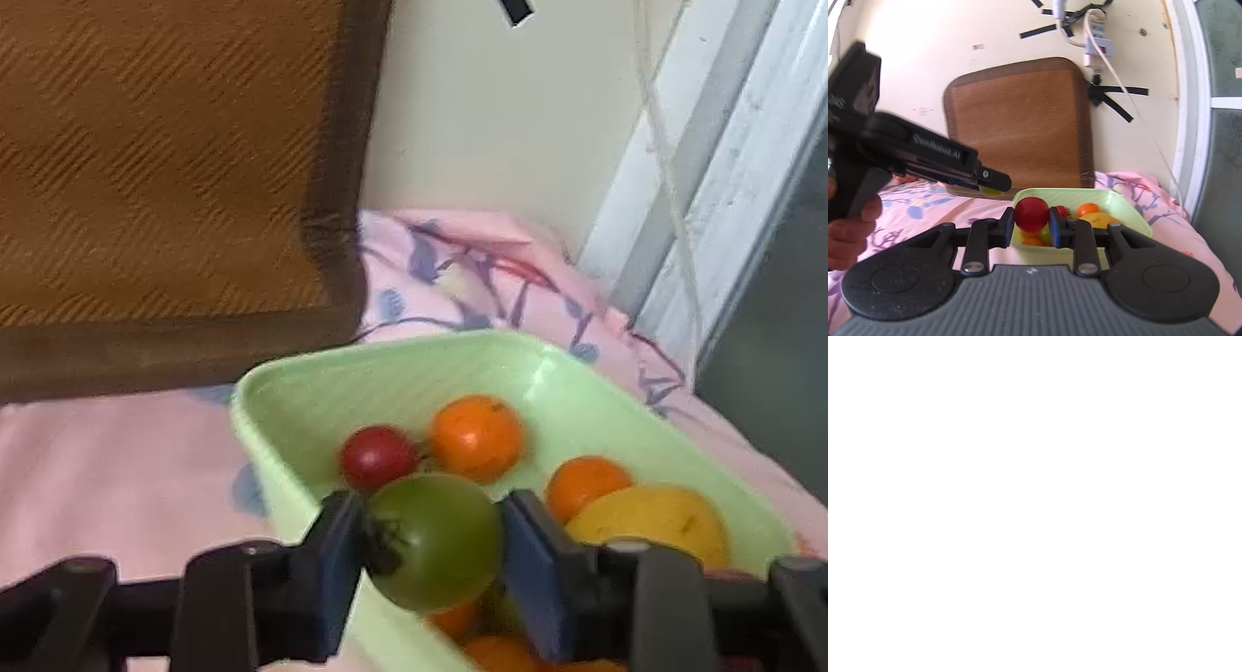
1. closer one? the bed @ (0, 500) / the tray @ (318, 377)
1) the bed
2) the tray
1)
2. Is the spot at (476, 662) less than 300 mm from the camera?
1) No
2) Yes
2)
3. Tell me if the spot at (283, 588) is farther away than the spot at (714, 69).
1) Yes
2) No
2)
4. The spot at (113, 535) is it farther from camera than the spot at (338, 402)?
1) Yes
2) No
2)
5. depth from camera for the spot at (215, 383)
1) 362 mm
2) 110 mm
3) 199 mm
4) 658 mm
1)
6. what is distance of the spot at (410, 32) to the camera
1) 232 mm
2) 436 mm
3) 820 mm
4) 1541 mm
2)
